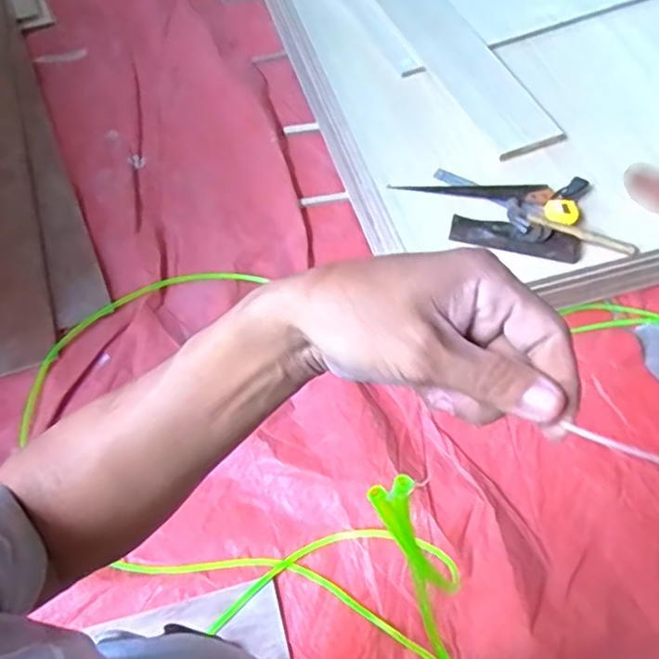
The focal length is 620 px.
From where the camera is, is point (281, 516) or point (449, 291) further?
point (281, 516)

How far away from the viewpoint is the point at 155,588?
4.231 ft

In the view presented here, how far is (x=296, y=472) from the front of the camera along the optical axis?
1.387 metres

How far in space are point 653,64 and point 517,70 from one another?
374 millimetres

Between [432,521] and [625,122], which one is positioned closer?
[432,521]

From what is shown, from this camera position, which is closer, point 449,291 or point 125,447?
point 449,291

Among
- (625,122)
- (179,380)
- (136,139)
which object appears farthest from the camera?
(136,139)

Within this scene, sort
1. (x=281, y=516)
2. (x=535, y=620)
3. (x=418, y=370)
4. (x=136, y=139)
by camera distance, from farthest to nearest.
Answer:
(x=136, y=139) → (x=281, y=516) → (x=535, y=620) → (x=418, y=370)

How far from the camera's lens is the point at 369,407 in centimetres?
144.0

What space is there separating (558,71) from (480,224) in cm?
59.6

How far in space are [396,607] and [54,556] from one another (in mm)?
1073

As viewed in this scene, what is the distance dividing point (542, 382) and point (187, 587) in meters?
1.228

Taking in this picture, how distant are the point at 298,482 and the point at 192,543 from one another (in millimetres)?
258

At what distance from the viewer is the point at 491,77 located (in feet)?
5.647

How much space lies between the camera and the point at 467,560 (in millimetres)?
1322

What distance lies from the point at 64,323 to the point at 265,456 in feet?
2.049

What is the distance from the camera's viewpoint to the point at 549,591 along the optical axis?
1.271 metres

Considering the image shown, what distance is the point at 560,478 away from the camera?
1393mm

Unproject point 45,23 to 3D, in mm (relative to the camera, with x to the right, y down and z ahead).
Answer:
(-890, -960, 1960)

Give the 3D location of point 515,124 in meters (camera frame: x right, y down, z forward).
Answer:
(0.489, -0.538, 1.639)

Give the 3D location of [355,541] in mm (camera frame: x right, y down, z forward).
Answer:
(54, 453, 1332)

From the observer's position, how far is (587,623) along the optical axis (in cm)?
123.9

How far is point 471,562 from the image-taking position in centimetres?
131.8
